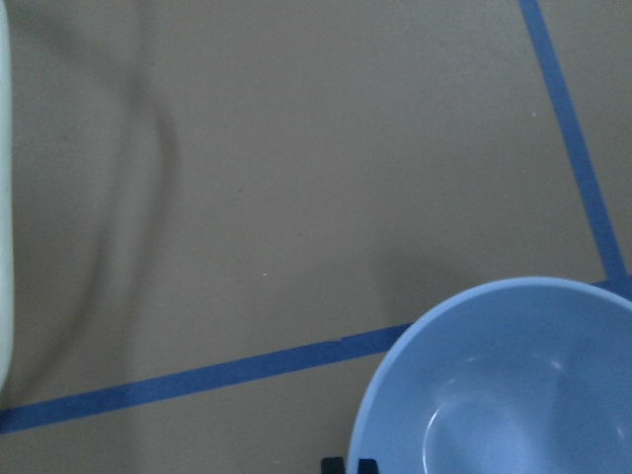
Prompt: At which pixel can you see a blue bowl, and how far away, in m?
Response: (513, 394), 0.19 meters

